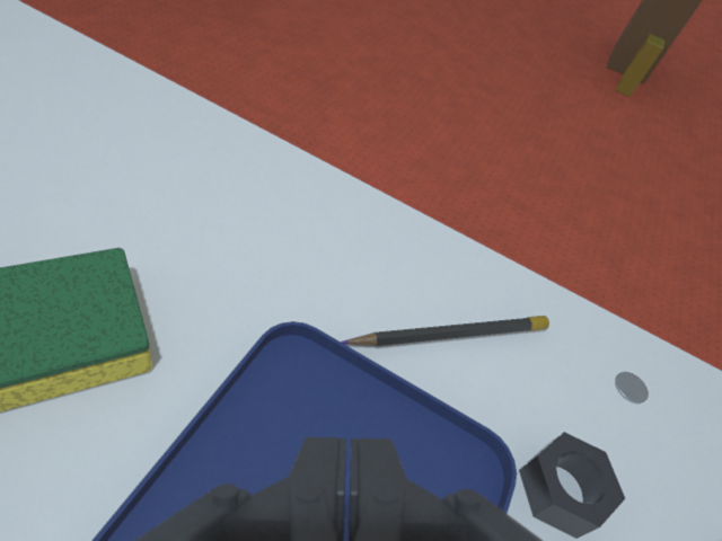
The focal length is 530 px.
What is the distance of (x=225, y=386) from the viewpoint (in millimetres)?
248

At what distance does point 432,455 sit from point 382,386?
0.042 meters

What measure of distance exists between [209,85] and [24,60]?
1.251m

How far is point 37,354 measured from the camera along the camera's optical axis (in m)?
0.224

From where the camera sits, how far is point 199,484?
0.227 m

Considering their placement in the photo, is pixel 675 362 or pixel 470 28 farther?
pixel 470 28

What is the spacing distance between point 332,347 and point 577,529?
0.144m

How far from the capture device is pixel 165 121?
0.377m

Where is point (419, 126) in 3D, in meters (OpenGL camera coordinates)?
(0.182, 0.450, -1.666)

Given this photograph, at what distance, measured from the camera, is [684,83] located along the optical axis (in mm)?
2360

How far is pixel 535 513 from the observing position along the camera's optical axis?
0.829 feet

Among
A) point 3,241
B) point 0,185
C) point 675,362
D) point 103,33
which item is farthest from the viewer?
point 103,33

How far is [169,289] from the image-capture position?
289 millimetres

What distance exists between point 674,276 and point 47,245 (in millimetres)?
1579

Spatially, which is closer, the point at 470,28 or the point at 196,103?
the point at 196,103

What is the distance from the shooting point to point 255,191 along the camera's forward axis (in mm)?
353

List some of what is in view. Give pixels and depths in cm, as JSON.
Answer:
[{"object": "pencil", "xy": [450, 331], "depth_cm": 30.4}, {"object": "sponge", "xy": [69, 326], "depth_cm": 23.5}, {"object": "coin", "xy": [631, 388], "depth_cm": 31.6}, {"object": "nut", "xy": [586, 475], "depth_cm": 26.5}]

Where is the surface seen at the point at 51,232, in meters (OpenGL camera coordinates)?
(-0.172, 0.021, -0.295)
